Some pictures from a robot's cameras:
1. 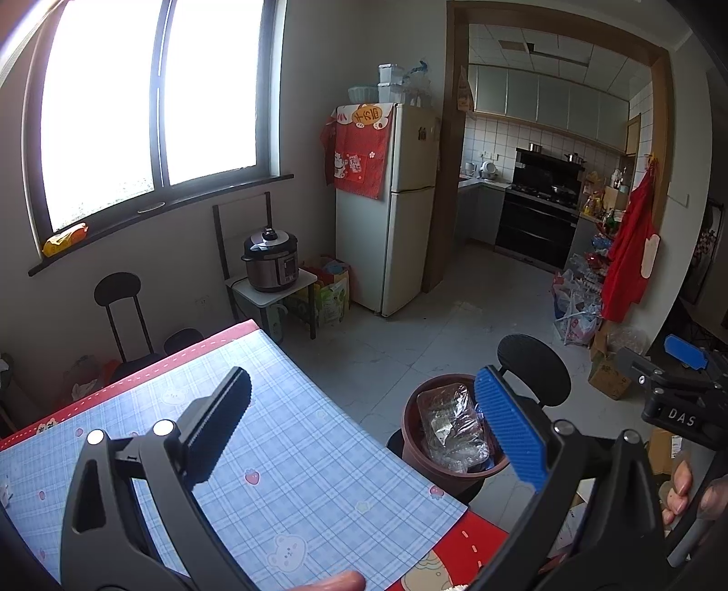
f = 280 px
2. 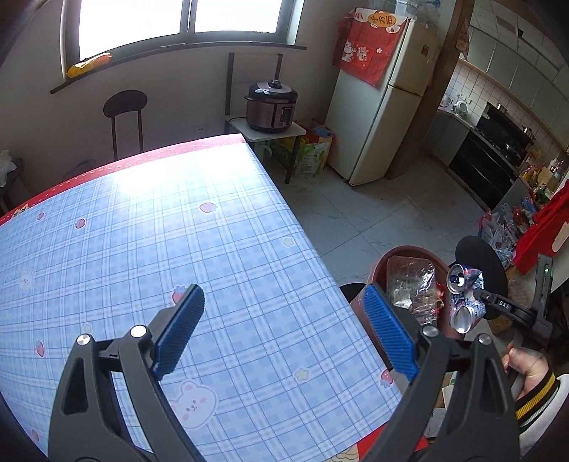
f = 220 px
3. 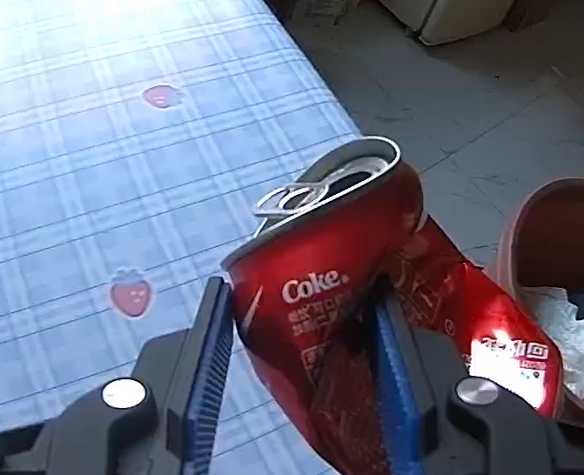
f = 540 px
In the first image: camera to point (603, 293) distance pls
1.499 m
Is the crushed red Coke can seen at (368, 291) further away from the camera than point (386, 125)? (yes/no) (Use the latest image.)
no
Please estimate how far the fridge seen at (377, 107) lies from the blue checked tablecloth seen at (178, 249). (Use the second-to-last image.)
1.407 m
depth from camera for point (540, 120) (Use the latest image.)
1.655 m
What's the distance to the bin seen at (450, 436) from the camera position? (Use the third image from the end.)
0.494 m
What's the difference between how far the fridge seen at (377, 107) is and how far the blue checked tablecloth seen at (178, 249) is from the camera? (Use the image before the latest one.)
0.868 m
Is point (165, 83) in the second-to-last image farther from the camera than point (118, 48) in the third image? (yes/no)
yes
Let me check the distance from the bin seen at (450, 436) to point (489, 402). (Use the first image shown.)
0.483 m
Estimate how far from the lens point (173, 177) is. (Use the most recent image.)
0.353 m
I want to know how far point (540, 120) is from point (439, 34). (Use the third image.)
0.455 m
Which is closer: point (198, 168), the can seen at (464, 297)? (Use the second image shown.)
the can seen at (464, 297)
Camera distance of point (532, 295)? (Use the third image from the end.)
2.322 m
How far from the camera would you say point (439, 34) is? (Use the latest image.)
1.636 m
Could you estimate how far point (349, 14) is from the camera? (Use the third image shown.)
1.688 m
